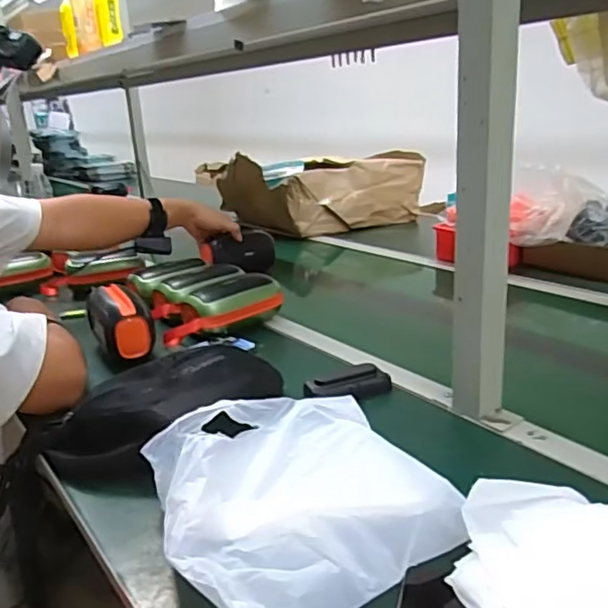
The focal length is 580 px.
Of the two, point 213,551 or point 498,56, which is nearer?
point 213,551

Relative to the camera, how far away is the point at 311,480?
536 mm

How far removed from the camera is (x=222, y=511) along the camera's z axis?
19.72 inches

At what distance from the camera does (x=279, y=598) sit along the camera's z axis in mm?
424

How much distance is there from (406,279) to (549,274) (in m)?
0.51

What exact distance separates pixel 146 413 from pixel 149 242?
622 millimetres

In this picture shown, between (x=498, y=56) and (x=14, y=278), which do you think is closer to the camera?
(x=498, y=56)

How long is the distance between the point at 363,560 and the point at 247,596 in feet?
0.29

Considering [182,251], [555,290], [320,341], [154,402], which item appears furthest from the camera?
[182,251]

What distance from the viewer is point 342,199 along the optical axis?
169.1 cm

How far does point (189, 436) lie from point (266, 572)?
160mm

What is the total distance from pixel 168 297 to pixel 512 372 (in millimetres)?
665

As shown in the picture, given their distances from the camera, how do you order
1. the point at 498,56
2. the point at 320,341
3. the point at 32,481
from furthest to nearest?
the point at 320,341, the point at 32,481, the point at 498,56

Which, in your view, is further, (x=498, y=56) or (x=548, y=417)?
(x=548, y=417)

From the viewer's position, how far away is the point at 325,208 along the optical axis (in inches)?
64.18

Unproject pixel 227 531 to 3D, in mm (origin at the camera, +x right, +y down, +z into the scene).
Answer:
(-65, 191, 491)

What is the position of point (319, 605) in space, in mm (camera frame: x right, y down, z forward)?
(11, 215, 416)

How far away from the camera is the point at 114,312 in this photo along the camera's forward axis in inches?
33.07

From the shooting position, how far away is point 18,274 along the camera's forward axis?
1281 mm

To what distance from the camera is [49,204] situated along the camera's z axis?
1.04m

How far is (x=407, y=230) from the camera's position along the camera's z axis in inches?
67.59

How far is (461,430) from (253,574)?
1.042ft

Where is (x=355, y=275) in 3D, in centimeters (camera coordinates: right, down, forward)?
(14.8, -8.1, 168.3)
